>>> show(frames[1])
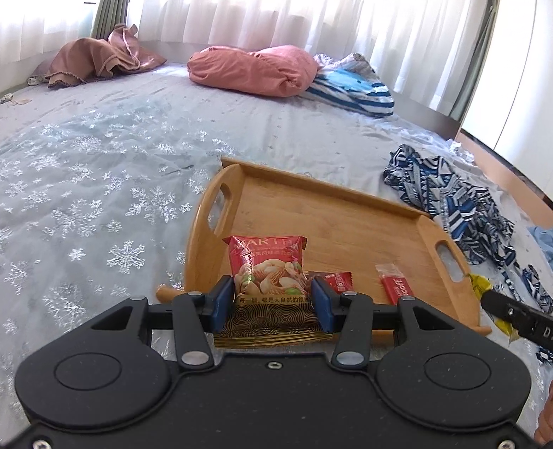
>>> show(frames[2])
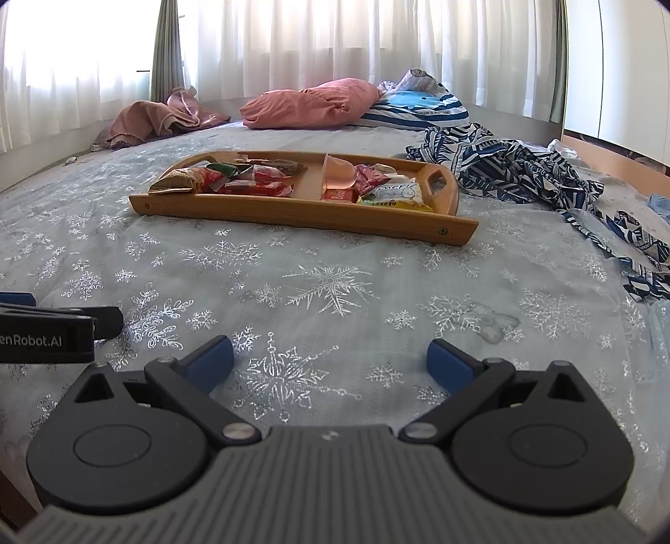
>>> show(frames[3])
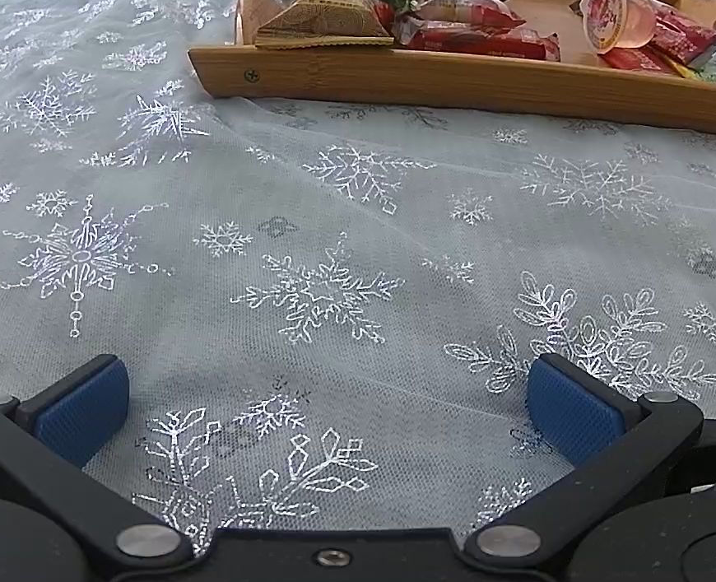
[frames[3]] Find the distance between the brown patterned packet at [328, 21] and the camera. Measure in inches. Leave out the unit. 10.9
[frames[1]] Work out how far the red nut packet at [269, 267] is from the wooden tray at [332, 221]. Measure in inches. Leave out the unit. 8.8
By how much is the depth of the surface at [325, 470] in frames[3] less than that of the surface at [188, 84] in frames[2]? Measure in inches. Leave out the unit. 54.9
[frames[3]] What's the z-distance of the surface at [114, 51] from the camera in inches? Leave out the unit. 12.9
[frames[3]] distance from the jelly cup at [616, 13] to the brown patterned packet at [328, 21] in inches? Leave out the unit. 6.7
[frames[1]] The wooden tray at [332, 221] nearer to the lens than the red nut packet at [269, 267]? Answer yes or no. No.
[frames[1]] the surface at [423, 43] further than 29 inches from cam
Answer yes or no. Yes.
